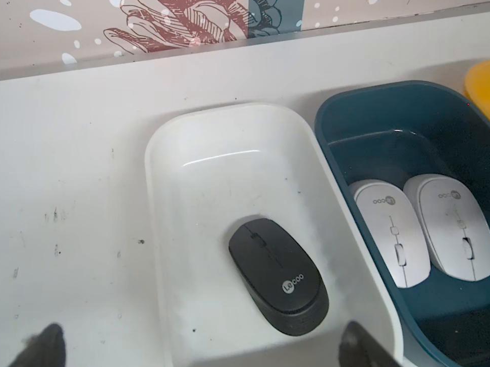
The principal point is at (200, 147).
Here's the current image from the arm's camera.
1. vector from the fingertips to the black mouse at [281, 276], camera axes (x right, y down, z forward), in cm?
(6.8, 5.2, 18.8)
